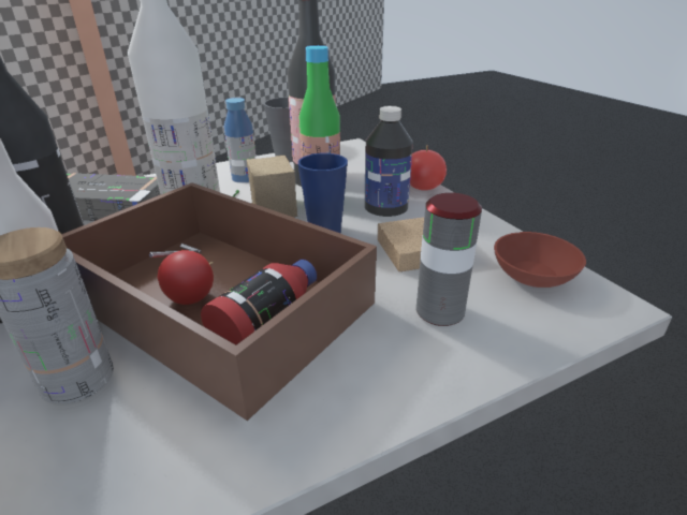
Which is the more distant of the bottle near [388, 165] and the spot at pixel [286, 313]?
Answer:
The bottle near [388, 165] is the farther one.
Which is the more distant of the spot at pixel [461, 285] and the spot at pixel [312, 142]?
Answer:
The spot at pixel [312, 142] is the farther one.
Which is the more distant of the spot at pixel [40, 298] and the bowl near [538, 259]?
Answer:
The bowl near [538, 259] is the farther one.
